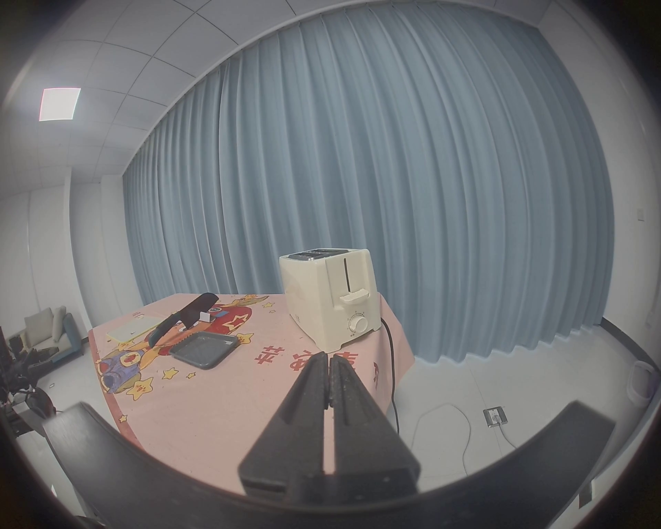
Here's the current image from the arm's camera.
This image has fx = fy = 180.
pixel (418,305) z-depth: 41.0 in
pixel (254,185) or pixel (370,250) farther away: pixel (254,185)
pixel (243,275)-pixel (320,372) closer to camera: pixel (320,372)
pixel (221,216) z-depth: 49.7 in
